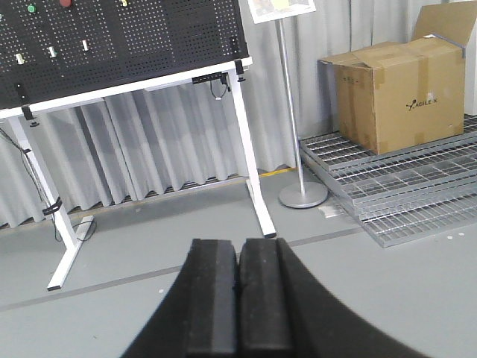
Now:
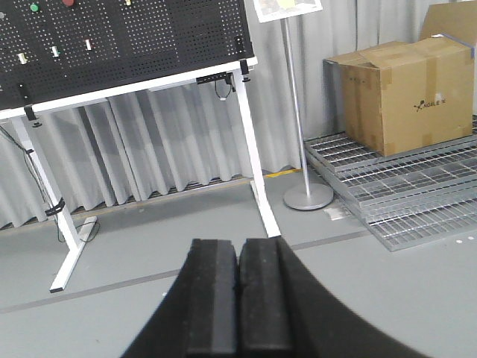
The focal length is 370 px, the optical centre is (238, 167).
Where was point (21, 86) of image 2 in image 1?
[18, 86]
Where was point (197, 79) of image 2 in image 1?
[193, 79]
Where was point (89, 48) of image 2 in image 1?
[85, 49]
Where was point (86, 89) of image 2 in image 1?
[82, 89]
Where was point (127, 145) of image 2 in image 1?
[124, 145]
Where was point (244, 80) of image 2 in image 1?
[240, 79]
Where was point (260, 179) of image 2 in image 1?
[255, 178]
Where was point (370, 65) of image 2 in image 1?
[363, 65]
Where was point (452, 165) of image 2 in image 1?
[443, 163]
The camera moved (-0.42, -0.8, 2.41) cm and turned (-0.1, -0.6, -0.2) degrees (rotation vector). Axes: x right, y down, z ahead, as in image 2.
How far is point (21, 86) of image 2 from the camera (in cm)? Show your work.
In image 1: (18, 86)
Lens distortion: small
Corrected for the turn = (18, 86) rotated by (0.1, 0.6, 0.2) degrees = (23, 85)
Disparity in x = 23 - 21 = 2 px, too small to triangulate
Depth ≈ 145.6 cm
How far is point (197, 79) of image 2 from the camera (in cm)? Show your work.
In image 1: (193, 79)
Lens distortion: small
Corrected for the turn = (193, 79) rotated by (0.1, 0.6, 0.2) degrees = (197, 78)
Disparity in y = 78 - 79 = -1 px, too small to triangulate
Depth ≈ 150.6 cm
